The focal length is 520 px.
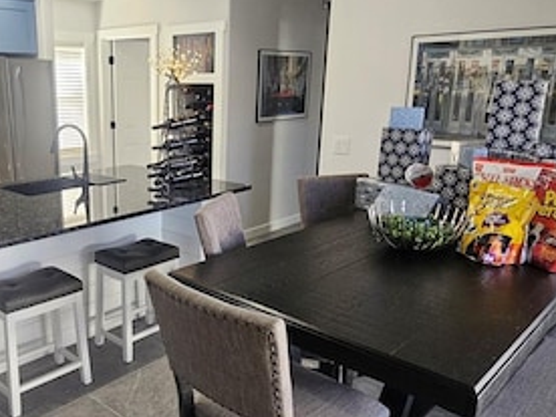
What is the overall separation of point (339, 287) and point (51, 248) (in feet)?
5.37

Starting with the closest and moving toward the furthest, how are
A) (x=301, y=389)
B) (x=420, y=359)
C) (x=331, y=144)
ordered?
(x=420, y=359) → (x=301, y=389) → (x=331, y=144)

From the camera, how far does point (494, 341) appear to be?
135 cm

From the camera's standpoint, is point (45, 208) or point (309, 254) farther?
point (45, 208)

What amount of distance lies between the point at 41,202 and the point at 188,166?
3.05 feet

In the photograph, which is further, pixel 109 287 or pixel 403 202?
pixel 109 287

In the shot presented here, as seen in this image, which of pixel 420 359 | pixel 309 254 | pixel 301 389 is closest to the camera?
pixel 420 359

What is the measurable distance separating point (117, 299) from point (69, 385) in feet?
2.26

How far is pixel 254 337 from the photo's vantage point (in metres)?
1.14

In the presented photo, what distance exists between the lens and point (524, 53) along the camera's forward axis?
321 cm

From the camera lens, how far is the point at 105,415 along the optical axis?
2286 millimetres

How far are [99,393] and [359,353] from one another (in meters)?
1.69

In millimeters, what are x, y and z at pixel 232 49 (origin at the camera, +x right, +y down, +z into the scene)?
(-449, -1442, 4763)

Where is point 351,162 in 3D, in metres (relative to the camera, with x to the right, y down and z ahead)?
(0.47, -0.32, 3.83)

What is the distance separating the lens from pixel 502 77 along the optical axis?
3270mm

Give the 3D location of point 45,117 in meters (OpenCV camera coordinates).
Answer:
(-2.06, -0.80, 4.30)

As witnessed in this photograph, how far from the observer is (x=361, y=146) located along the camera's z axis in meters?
3.77

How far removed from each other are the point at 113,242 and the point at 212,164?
227 centimetres

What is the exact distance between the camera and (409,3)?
11.5ft

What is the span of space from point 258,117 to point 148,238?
257 centimetres

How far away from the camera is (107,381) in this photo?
255cm

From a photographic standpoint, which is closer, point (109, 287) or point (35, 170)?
point (109, 287)

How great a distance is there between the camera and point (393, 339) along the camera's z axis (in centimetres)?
132
